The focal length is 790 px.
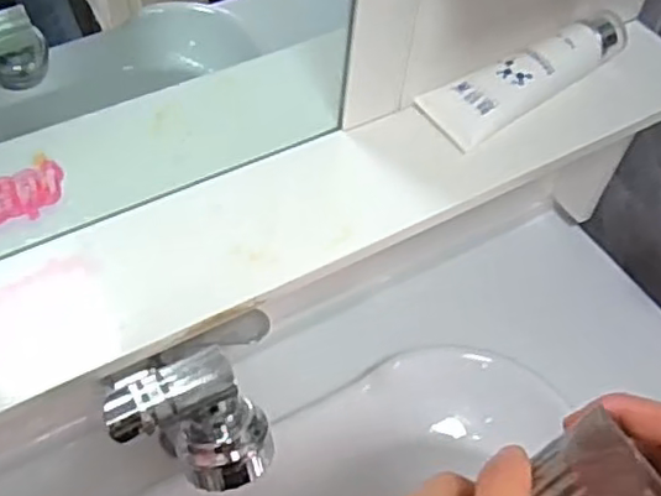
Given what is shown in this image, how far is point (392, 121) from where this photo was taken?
55.9 centimetres

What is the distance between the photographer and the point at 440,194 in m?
0.54

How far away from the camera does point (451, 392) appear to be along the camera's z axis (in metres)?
0.66

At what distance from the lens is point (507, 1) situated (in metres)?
0.55

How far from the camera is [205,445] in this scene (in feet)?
1.29

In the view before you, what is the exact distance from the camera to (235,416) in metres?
0.40

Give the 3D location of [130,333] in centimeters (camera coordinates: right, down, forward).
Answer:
(-11.7, 5.0, 45.4)

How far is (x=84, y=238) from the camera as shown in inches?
19.33

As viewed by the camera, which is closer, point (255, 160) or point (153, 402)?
point (153, 402)

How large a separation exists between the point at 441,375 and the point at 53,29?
668 millimetres

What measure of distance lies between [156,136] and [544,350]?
17.69 inches

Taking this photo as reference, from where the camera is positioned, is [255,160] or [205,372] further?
[255,160]

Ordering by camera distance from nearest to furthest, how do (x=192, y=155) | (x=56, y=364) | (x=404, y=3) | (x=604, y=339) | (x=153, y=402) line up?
1. (x=153, y=402)
2. (x=56, y=364)
3. (x=404, y=3)
4. (x=192, y=155)
5. (x=604, y=339)

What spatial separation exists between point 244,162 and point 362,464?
267mm

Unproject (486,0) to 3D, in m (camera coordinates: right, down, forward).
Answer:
(0.105, -0.167, 0.537)

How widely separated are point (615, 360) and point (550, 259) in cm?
11.4

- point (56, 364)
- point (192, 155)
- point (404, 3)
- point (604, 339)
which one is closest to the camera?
point (56, 364)

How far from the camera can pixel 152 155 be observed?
535mm

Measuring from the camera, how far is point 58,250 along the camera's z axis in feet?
1.58

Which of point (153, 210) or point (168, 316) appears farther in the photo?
point (153, 210)

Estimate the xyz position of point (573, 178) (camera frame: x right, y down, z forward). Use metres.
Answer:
(0.238, -0.068, 0.788)

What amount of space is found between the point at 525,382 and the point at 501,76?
0.846 ft

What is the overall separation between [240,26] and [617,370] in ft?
1.80
